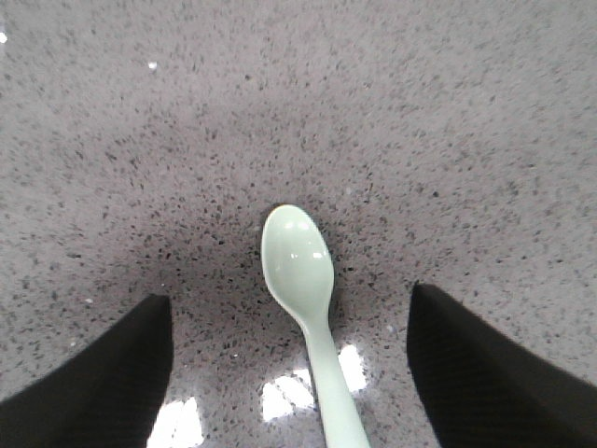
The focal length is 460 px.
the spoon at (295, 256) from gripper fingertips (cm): 10.1
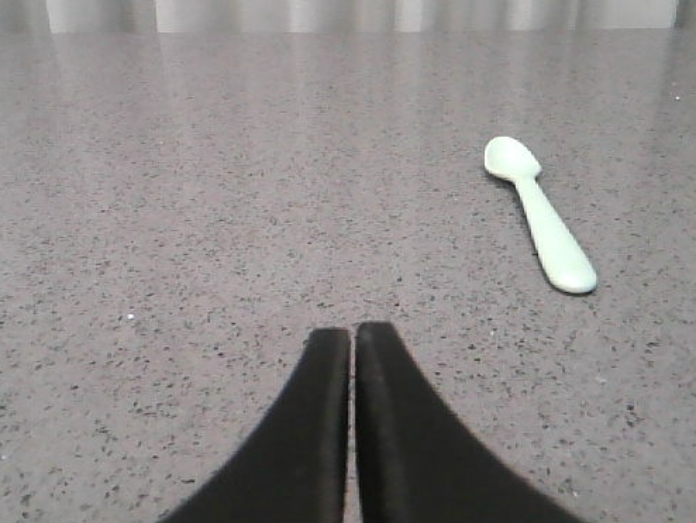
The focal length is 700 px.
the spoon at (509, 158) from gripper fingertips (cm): 32.7
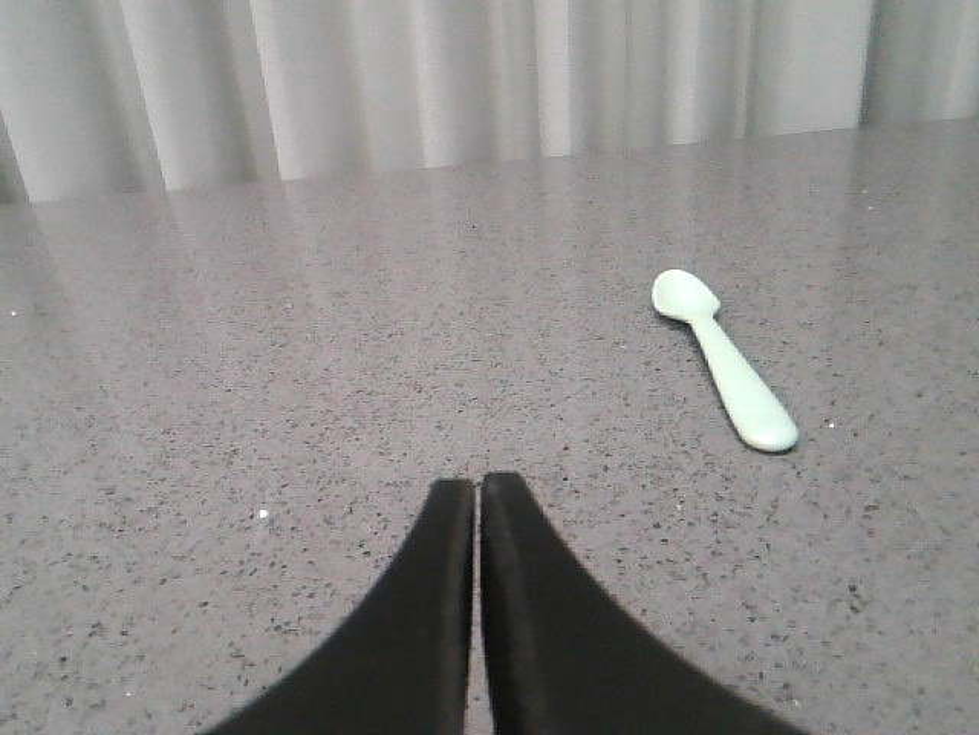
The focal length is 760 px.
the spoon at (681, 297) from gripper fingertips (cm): 30.8
